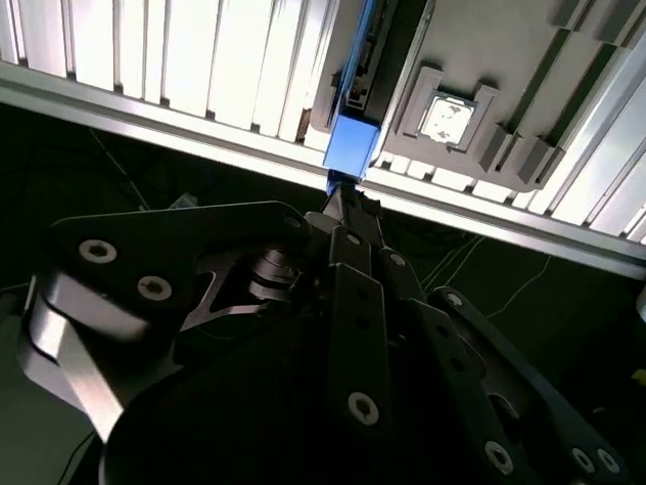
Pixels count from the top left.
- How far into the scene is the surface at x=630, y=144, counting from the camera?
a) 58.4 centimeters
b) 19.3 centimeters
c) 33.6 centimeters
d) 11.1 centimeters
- c
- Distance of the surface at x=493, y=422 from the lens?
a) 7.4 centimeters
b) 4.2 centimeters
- a
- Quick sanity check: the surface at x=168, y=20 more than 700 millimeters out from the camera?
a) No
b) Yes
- a
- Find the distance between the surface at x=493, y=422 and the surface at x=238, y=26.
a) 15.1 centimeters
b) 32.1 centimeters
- b
